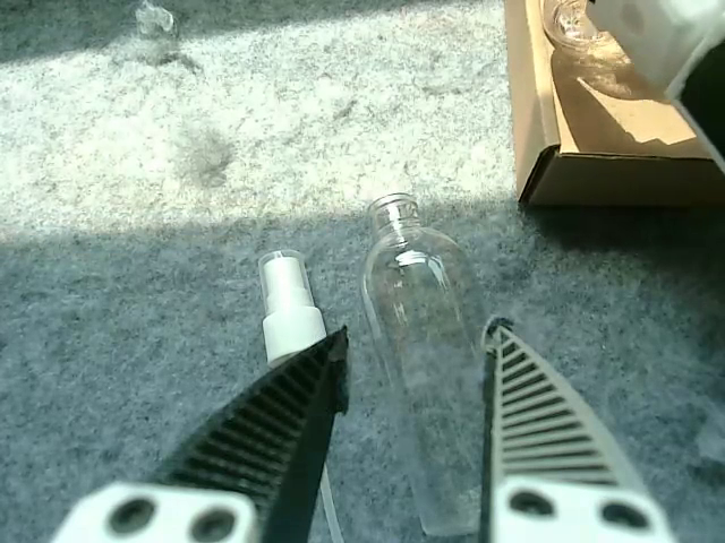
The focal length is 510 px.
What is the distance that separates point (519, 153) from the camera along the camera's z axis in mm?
209

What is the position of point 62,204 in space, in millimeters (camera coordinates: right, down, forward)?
(-132, -30, 225)

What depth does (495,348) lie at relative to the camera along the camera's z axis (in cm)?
12.1

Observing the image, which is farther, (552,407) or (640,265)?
(640,265)

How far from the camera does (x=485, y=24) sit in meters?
0.24

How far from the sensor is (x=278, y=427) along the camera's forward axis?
0.10m

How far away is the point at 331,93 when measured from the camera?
0.776 feet

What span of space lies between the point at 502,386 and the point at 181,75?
0.22m

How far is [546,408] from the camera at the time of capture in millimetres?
98

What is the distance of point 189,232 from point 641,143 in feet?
0.57

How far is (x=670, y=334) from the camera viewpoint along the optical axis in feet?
0.62

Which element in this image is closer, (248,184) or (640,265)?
(640,265)

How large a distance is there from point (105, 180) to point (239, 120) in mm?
65

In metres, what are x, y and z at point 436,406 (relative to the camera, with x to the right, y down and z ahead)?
(0.026, 0.047, 0.178)

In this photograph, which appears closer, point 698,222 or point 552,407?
point 552,407

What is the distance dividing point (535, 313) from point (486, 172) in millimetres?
64

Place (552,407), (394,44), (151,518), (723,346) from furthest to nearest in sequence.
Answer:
(394,44), (723,346), (552,407), (151,518)

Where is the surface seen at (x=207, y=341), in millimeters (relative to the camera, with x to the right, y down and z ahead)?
(-60, 27, 200)

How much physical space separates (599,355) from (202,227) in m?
0.17

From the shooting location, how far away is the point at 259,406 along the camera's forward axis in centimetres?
10.4

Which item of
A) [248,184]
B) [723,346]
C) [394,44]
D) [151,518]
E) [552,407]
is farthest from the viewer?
[394,44]

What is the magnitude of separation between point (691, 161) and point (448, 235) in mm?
86

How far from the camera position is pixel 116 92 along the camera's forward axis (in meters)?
0.24
